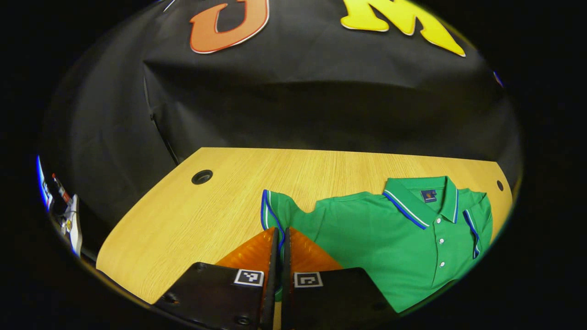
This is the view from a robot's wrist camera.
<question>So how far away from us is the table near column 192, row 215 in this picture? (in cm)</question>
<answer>20.4</answer>
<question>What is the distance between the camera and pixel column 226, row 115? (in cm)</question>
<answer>35.4</answer>
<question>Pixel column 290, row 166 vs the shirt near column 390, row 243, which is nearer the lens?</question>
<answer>shirt near column 390, row 243</answer>
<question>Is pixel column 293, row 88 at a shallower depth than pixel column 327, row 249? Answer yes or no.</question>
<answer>No</answer>
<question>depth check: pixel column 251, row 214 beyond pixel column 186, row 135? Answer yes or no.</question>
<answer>No</answer>
